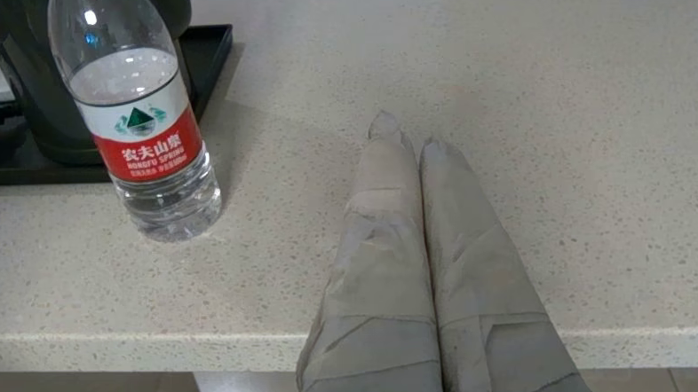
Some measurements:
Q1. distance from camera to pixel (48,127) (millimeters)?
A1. 446

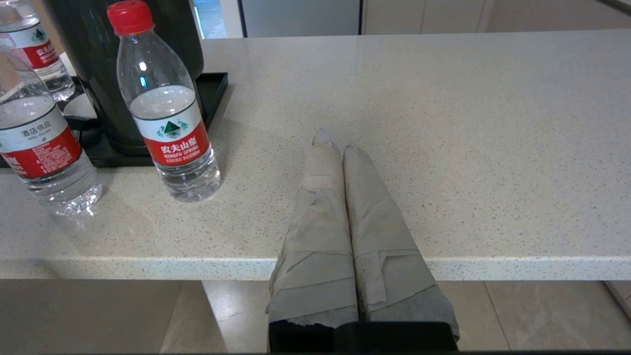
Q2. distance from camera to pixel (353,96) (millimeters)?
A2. 541

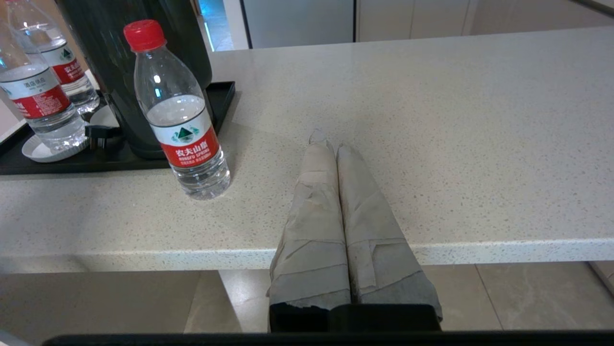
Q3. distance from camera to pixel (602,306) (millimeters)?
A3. 1074

